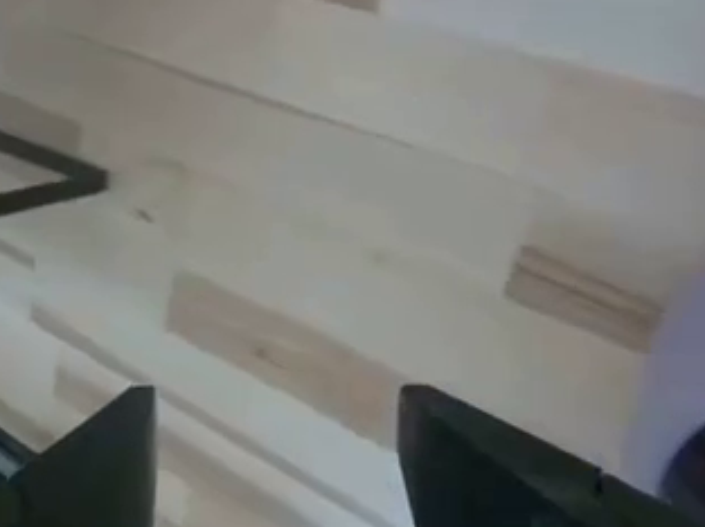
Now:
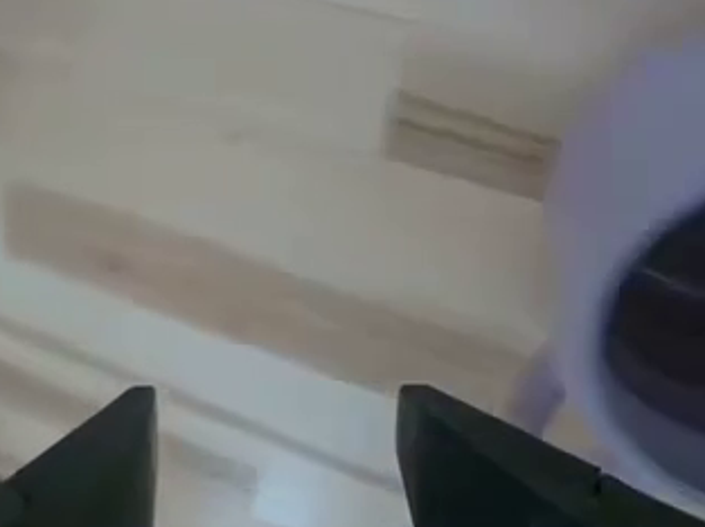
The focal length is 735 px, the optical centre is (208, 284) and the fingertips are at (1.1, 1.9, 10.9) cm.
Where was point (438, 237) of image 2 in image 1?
[548, 372]
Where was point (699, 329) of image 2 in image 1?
out of view
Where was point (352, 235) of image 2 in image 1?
[471, 358]
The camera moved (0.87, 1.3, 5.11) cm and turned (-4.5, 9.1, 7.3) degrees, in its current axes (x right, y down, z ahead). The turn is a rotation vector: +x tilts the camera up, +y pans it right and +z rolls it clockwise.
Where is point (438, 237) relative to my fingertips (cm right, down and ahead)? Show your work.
In image 1: (548, 372)
Lens distortion: small
Corrected for the turn = (548, 372) rotated by (4.5, -9.1, -7.3) degrees = (418, 277)
Parallax in y = 277 - 237 = 40 px
Pixels from centre = 277 - 284 = -7 px
Depth = (focal length * move down - pixels from centre * move ahead) / parallax = (735 * 1.3 - (-7) * 5.11) / 40 = (955.5 - (-35.77)) / 40 = 991.27 / 40 = 24.8 cm
Right of the camera = (x - centre x) * depth / focal length = (438 - 208) * 24.8 / 735 = 7.8 cm
Down from the camera = (y - centre y) * depth / focal length = (237 - 284) * 24.8 / 735 = -1.6 cm
From the fingertips = (right, down, depth) - fingertips = (7.8, -1.6, 24.8) - (1.1, 1.9, 10.9) = (6.7, -3.5, 13.9) cm
Between the fingers? no
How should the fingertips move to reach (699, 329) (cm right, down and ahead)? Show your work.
In image 1: out of view, so can't triangulate
Depth ~ 21.2 cm
Right of the camera = (x - centre x) * depth / focal length = (699 - 208) * 21.2 / 735 = 14.2 cm
Down from the camera = (y - centre y) * depth / focal length = (329 - 284) * 21.2 / 735 = 1.3 cm
From the fingertips = (right, down, depth) - fingertips = (14.2, 1.3, 21.2) - (1.1, 1.9, 10.9) = (13.1, -0.6, 10.3) cm
Between the fingers? no
